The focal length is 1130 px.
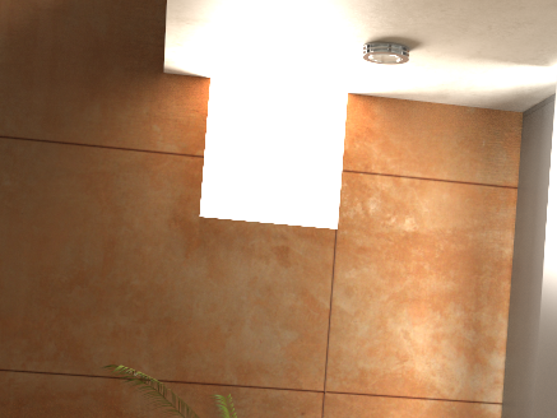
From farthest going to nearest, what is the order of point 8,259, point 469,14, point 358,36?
point 8,259 → point 358,36 → point 469,14

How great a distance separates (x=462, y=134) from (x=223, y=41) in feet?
4.21

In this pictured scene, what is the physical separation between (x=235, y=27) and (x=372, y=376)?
66.0 inches

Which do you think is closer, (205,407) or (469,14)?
(469,14)

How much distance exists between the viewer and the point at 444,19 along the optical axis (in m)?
3.81

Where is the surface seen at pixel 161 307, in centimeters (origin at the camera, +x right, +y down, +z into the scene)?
(-50, 42, 483)

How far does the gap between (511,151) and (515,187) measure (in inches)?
6.6

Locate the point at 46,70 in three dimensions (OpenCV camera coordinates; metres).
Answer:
(-0.97, -0.58, 4.89)

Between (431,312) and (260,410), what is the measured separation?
0.87 meters

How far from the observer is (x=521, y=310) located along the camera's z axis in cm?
481

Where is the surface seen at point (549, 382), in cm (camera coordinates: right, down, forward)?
(99, 63, 405)

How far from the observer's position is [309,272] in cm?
492

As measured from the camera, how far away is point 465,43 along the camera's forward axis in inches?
160

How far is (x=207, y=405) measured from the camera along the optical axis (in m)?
4.81

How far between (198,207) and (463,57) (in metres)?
1.33

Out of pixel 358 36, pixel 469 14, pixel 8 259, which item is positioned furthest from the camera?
pixel 8 259

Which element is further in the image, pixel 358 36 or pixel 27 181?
pixel 27 181

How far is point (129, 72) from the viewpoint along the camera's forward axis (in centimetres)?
493

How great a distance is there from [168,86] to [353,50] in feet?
3.24

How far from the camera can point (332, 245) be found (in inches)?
195

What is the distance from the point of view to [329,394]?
487 cm

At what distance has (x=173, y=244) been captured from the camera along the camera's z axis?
4.87 metres

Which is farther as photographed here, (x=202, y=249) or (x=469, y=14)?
(x=202, y=249)
